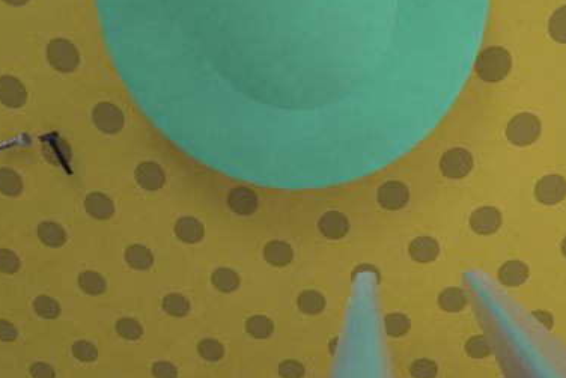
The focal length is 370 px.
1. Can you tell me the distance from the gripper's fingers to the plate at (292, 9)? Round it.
That's about 6 inches.
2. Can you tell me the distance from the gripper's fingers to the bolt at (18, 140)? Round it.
That's about 10 inches.
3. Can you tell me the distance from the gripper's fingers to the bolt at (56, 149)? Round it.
That's about 9 inches.
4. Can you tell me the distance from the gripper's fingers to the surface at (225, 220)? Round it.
That's about 6 inches.
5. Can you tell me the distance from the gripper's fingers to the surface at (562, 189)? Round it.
That's about 6 inches.
